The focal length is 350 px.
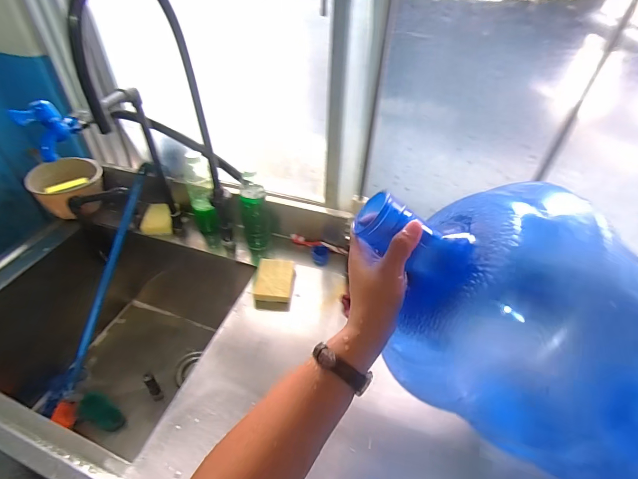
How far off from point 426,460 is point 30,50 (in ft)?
3.96

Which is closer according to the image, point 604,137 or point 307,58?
point 604,137

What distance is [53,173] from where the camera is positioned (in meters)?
0.84

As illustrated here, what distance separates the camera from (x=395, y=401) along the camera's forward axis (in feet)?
1.78

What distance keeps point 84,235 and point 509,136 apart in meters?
1.06

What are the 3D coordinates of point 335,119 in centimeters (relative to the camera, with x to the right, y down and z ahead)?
(3.0, -25.2, 72.8)

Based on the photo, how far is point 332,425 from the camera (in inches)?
12.99

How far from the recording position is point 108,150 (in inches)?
40.47

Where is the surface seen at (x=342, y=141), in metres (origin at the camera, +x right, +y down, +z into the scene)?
(0.048, -0.216, 0.769)

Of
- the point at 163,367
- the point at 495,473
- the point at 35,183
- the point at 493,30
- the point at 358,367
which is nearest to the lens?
the point at 358,367

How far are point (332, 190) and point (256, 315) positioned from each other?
34.8 cm

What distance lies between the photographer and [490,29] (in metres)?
0.57

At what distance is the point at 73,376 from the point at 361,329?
95.6 cm

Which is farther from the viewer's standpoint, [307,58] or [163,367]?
[163,367]

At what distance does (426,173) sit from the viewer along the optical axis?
74.9 centimetres

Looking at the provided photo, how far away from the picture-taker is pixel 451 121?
671mm

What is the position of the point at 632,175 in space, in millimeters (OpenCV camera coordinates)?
(541, -113, 652)

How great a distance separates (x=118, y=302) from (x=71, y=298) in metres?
0.13

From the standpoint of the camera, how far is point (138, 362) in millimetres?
968

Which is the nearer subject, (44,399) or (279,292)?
(279,292)

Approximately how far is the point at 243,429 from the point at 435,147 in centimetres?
61.0

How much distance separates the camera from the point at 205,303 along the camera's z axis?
1257mm

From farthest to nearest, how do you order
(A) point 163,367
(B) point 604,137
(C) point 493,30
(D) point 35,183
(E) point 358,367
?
(A) point 163,367, (D) point 35,183, (B) point 604,137, (C) point 493,30, (E) point 358,367
